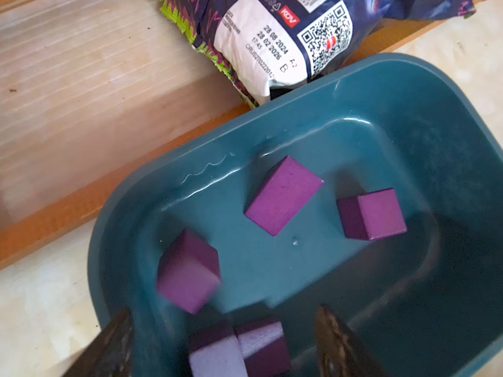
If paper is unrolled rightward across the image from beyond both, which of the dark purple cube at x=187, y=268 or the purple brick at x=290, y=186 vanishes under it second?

The purple brick.

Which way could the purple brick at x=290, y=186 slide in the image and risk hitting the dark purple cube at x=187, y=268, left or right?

Left.

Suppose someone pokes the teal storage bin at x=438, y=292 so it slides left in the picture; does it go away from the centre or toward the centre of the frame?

Toward the centre.

